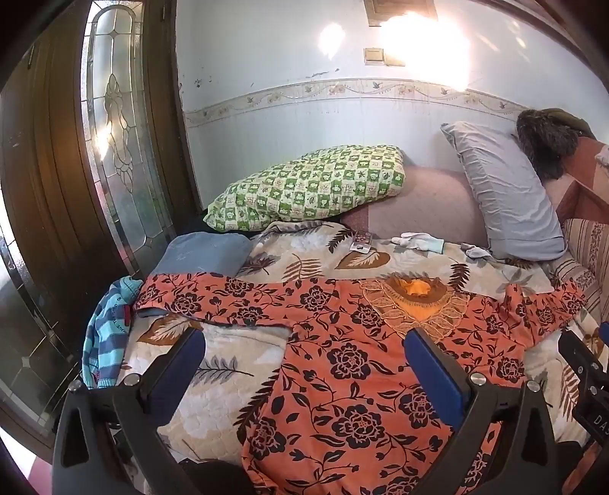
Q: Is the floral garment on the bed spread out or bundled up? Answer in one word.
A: Spread
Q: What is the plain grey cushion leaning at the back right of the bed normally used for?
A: Resting your head on
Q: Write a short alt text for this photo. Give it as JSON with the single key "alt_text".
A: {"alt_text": "Robot grippers in front of a bed with a garment laid on it and pillows against the wall"}
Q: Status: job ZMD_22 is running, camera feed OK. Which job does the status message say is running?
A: ZMD_22
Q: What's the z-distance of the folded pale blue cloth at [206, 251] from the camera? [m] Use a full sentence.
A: The folded pale blue cloth at [206, 251] sits 0.616 m from the camera.
